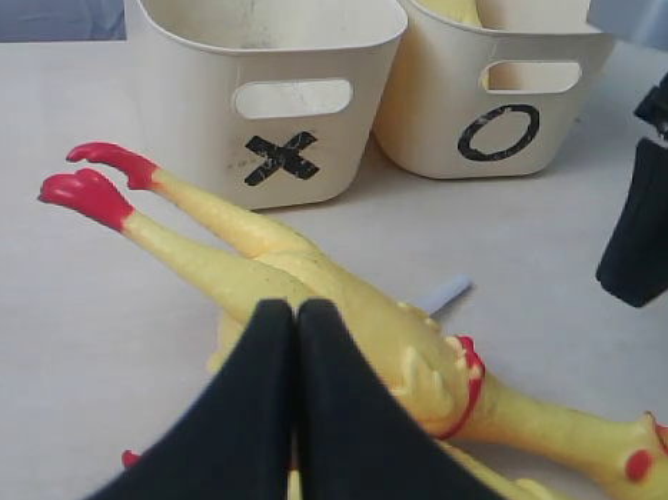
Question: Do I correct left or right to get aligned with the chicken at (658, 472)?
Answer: Right

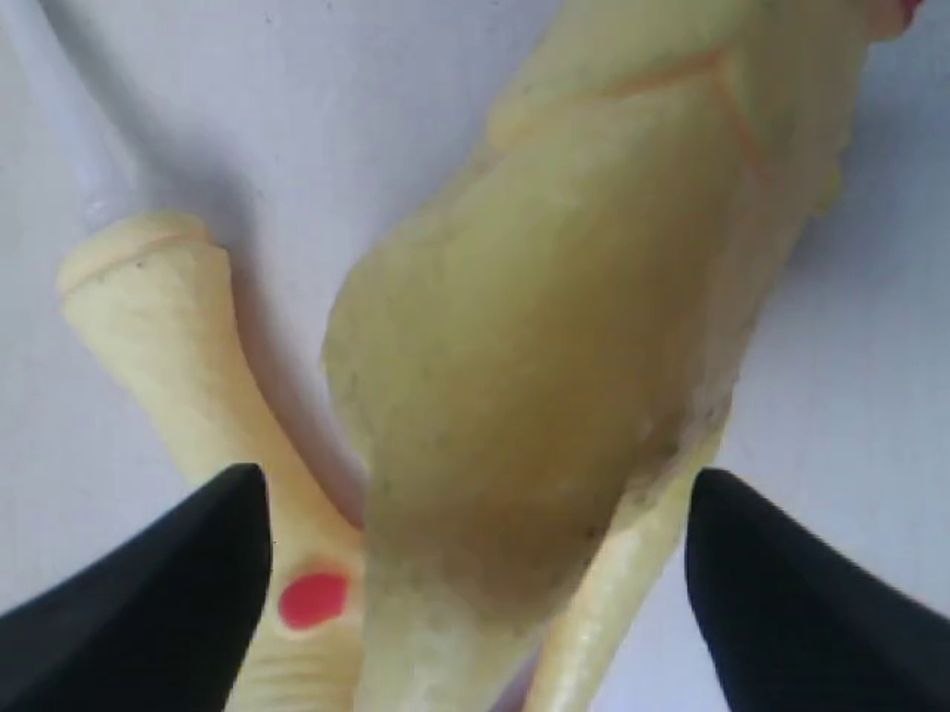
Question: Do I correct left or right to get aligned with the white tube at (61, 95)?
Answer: Left

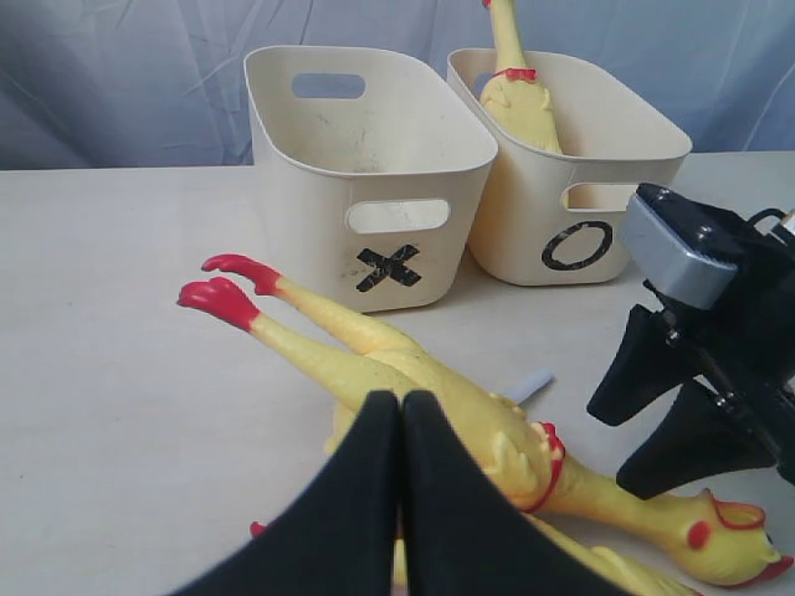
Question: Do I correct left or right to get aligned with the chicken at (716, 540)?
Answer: Right

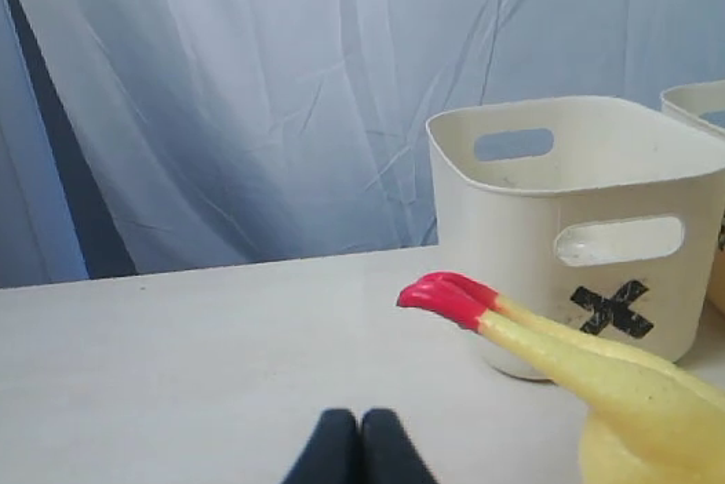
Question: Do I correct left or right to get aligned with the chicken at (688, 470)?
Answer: Right

